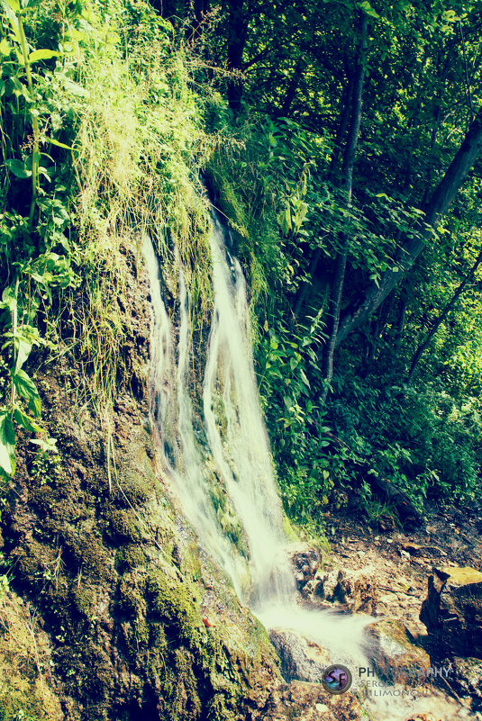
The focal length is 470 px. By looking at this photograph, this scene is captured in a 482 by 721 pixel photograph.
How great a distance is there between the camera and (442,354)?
8.98 meters

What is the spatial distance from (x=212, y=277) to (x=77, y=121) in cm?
167

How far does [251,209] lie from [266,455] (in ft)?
8.58

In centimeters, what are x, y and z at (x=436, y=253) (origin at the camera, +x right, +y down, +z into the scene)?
(309, -169, 741)

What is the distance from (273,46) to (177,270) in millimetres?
4260

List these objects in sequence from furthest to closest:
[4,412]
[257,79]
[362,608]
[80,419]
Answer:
[257,79]
[362,608]
[80,419]
[4,412]

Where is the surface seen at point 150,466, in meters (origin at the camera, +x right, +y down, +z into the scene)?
(-0.56, 0.65, 2.89)

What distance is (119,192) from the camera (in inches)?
117

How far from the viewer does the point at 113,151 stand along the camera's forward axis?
292cm

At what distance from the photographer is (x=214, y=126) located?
4.88 metres

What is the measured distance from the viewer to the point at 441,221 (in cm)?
732

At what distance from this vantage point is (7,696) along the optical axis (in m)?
2.09

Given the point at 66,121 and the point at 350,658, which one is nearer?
the point at 66,121

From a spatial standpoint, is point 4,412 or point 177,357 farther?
point 177,357

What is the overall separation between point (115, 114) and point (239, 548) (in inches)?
126

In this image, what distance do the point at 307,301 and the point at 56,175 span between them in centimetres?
398

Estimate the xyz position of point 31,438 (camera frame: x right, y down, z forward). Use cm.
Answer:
(-110, 41, 246)

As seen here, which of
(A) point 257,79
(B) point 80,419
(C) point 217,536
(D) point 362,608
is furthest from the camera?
(A) point 257,79

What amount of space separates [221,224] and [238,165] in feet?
2.72

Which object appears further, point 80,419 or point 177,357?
point 177,357

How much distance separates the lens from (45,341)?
2531mm

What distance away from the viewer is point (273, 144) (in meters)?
5.14

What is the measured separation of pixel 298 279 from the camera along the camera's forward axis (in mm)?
5949
